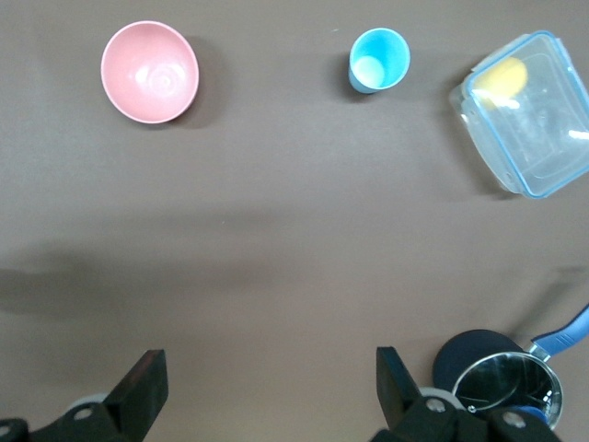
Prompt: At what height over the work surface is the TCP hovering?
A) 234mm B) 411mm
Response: B)

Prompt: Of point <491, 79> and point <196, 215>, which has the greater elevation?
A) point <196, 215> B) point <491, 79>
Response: B)

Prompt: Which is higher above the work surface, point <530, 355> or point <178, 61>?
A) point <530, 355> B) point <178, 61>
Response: A)

